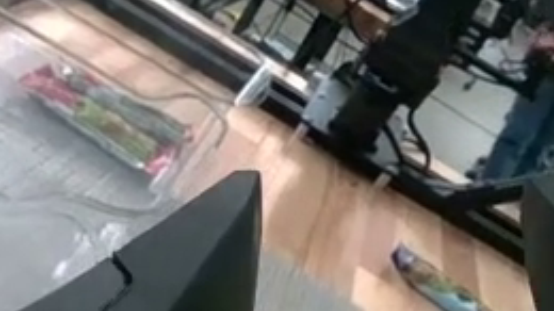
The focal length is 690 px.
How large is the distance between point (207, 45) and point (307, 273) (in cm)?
36.0

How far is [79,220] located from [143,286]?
397 millimetres

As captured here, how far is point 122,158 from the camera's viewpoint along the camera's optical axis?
21.12 inches

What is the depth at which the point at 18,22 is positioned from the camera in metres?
0.638

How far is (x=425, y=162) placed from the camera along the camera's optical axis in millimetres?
823

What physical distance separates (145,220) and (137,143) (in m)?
0.096

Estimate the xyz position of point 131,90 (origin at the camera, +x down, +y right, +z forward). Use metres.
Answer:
(-0.061, -0.133, 0.649)

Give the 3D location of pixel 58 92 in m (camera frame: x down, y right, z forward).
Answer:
(-0.051, -0.171, 0.561)

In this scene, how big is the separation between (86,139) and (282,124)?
274 mm

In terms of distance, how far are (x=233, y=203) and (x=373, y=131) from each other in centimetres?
68.3

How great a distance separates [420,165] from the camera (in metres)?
0.807

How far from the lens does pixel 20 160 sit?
47.5cm

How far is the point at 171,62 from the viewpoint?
755mm

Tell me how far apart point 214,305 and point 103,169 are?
450 millimetres

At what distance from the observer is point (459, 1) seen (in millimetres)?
692

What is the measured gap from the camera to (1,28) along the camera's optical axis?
61.4 centimetres

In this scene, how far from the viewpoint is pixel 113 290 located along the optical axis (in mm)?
71

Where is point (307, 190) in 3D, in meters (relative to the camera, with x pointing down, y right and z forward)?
(0.032, 0.031, 0.660)
